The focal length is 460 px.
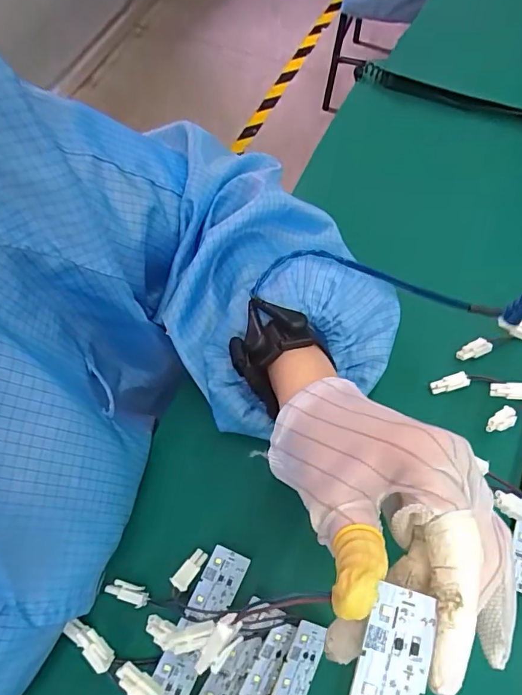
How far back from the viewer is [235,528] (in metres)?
0.310

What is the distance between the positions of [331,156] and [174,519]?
44.0 centimetres

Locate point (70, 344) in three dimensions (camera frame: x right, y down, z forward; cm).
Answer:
(-10.8, 0.2, 28.3)

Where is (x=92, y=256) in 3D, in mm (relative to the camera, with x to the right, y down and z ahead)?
(-86, -45, 259)

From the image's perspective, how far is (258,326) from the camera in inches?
10.49

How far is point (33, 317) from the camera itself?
253 millimetres

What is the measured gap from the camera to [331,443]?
189 mm

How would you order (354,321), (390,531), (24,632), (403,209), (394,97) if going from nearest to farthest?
(390,531) → (24,632) → (354,321) → (394,97) → (403,209)

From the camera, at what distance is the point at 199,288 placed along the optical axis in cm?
31.4

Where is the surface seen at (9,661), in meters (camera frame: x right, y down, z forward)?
(-0.117, 0.150, 0.213)

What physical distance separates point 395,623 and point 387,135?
493mm

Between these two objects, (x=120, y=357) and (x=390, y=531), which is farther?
(x=120, y=357)

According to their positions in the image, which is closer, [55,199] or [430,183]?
[55,199]

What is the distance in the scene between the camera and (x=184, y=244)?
327 millimetres

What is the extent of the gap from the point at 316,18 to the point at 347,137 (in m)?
1.808

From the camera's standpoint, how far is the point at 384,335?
28.7 cm

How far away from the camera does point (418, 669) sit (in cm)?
13.1

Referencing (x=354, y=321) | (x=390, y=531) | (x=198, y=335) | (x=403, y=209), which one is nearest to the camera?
(x=390, y=531)

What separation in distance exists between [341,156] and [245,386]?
373 millimetres

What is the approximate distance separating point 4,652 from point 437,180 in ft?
1.807

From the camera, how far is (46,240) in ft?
0.796

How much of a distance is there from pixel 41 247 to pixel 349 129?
396mm
